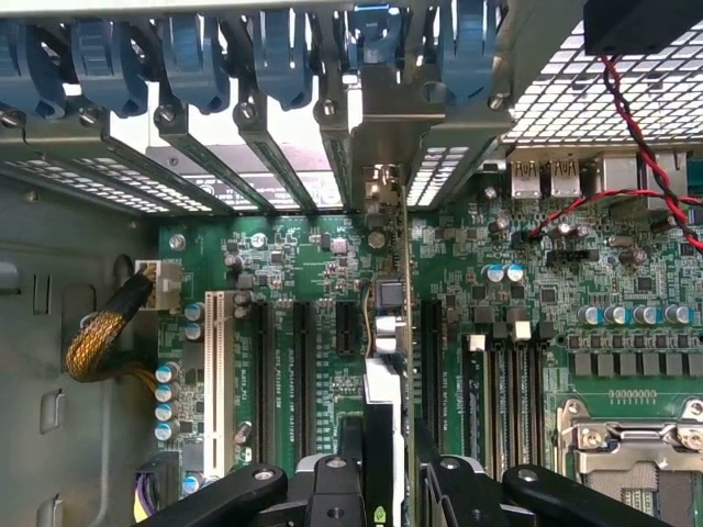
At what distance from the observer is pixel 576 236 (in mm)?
202

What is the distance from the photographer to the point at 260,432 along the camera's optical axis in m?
0.21

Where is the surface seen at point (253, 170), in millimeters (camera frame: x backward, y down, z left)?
(-150, -34, 34)

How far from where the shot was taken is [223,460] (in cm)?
19.9

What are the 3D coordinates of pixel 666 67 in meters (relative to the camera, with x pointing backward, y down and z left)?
(-0.117, -0.055, -0.086)

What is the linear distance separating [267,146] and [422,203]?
0.310ft

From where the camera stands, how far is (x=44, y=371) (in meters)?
0.15

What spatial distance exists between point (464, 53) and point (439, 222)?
0.416ft

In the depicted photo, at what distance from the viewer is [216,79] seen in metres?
0.10

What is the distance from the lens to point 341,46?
0.10 metres

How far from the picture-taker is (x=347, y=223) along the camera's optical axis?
0.22 meters

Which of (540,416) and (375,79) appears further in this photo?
(540,416)

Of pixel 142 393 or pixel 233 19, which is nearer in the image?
pixel 233 19

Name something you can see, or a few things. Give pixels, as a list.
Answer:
- graphics card (382, 372)

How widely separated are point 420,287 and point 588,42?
0.14m

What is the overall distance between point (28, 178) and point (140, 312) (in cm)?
8.7

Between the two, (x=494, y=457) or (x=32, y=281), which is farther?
(x=494, y=457)

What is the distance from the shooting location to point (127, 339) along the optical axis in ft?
0.66
